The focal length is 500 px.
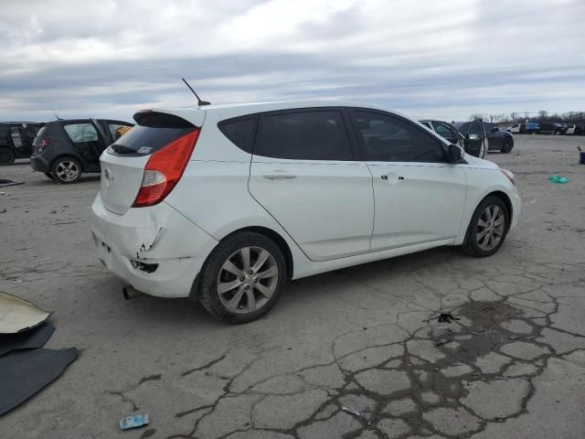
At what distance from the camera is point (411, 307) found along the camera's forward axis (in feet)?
13.8

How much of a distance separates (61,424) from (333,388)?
154 centimetres

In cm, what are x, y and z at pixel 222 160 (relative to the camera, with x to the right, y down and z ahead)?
(-52, -44, 373)

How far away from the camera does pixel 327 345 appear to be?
11.7ft

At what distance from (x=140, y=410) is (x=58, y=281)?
272cm

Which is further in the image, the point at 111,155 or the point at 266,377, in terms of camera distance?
the point at 111,155

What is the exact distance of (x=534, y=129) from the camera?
4722 cm

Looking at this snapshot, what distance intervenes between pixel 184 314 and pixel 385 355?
5.67ft

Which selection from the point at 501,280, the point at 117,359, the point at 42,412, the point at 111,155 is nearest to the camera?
the point at 42,412

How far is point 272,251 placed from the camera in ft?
12.9

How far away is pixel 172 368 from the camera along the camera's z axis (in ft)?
10.9

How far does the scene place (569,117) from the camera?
6612cm

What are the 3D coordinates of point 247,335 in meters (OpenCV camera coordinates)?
(-0.34, 0.87, 3.77)

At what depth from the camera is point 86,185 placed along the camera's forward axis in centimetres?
1291

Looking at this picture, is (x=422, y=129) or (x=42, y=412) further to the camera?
(x=422, y=129)

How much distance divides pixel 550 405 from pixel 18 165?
22.5 m

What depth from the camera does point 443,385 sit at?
3004 millimetres

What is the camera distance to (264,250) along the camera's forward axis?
389 centimetres

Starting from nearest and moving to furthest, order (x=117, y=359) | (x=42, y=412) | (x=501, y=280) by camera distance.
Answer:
1. (x=42, y=412)
2. (x=117, y=359)
3. (x=501, y=280)

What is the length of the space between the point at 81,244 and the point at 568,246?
19.9 feet

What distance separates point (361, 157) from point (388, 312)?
135 centimetres

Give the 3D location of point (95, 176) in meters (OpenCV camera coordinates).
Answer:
(-6.05, -1.33, 15.37)

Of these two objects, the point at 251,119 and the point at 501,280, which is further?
the point at 501,280
